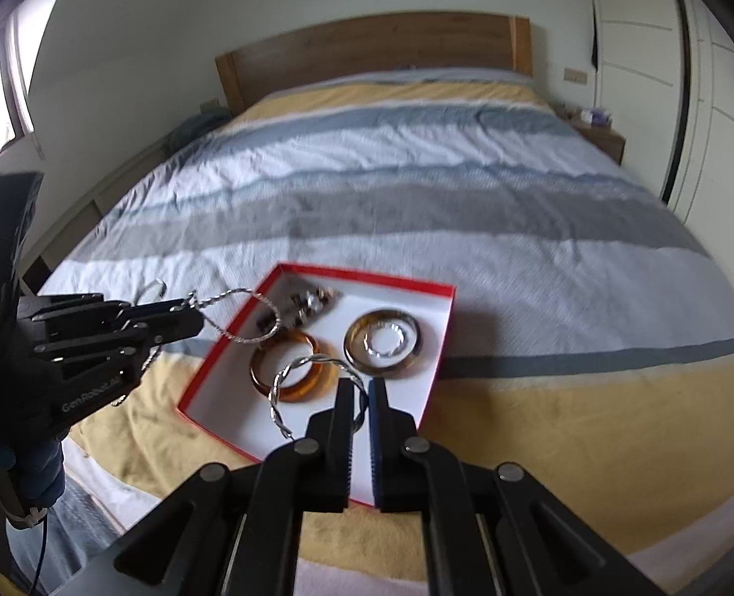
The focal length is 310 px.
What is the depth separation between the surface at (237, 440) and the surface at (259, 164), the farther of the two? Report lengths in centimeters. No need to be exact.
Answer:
approximately 49 cm
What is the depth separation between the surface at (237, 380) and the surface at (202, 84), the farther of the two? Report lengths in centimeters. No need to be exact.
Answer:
approximately 116 cm
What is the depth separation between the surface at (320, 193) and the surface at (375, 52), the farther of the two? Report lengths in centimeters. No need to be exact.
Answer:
approximately 74 cm
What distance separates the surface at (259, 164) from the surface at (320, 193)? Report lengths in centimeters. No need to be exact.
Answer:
approximately 34 cm
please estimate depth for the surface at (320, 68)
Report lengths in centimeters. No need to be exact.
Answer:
approximately 135 cm
